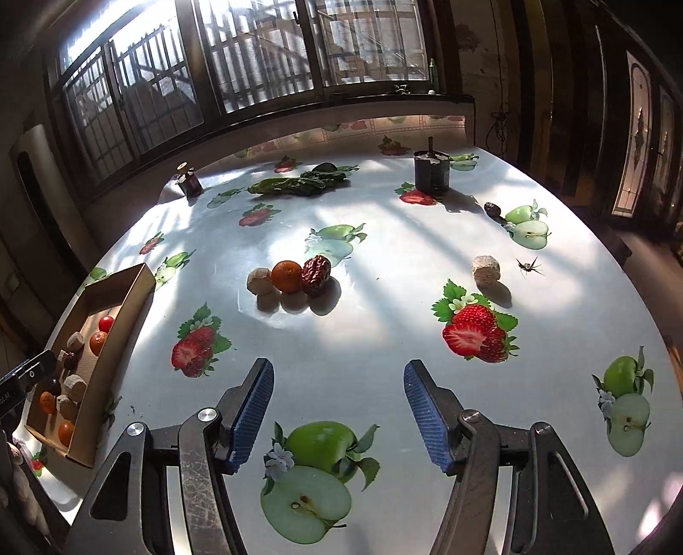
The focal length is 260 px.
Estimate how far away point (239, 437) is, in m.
0.070
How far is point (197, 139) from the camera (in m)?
1.107
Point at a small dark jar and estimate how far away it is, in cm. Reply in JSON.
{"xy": [190, 182], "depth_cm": 60.8}
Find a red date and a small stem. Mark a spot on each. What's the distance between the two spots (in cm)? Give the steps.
Red date: at (316, 269), depth ~ 25.3 cm
Small stem: at (528, 266), depth ~ 23.3 cm
Gap across the image ~ 23.3 cm
Depth gap = 25.3 - 23.3 = 2.0 cm
Distance = sqrt(gap across the image**2 + depth gap**2) = sqrt(23.3**2 + 2.0**2) = 23.4 cm
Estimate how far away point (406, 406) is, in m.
0.169
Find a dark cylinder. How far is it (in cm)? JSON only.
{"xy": [431, 172], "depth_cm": 35.3}
